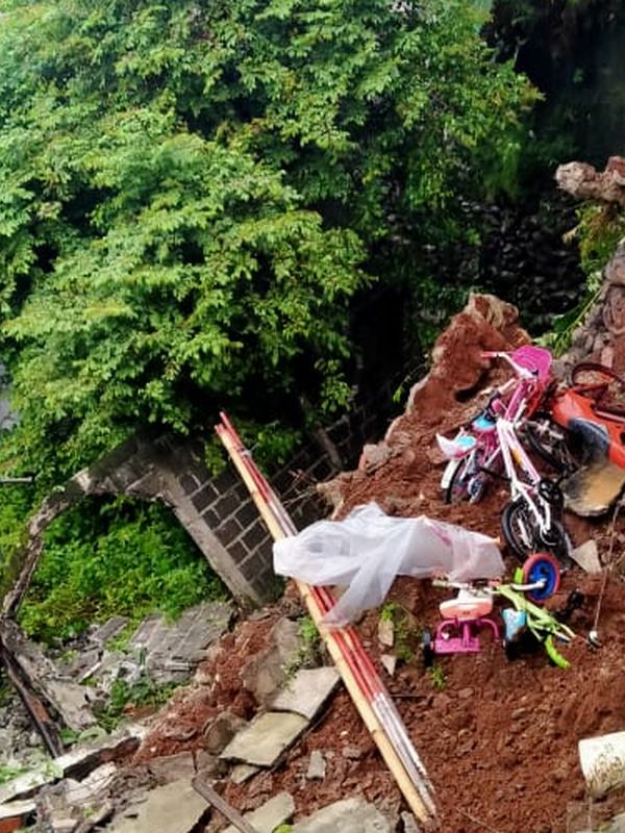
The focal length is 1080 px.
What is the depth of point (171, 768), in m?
6.812
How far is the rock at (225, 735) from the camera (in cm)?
677.0
